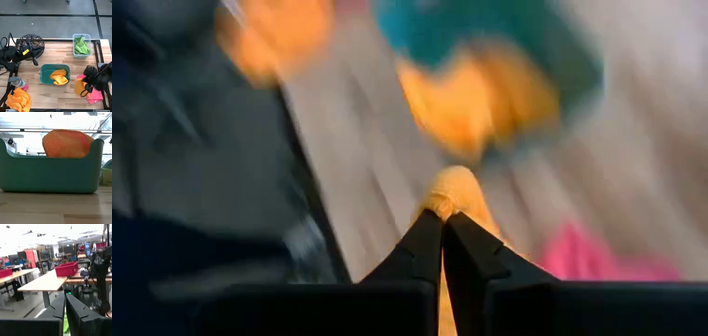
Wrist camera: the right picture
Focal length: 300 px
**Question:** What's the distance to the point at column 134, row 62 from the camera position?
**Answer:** ~24.8in

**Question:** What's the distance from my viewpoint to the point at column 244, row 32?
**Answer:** ~21.1in

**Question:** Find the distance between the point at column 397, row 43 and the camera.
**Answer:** ~17.7in

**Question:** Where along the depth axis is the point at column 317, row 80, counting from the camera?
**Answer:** ~21.6in

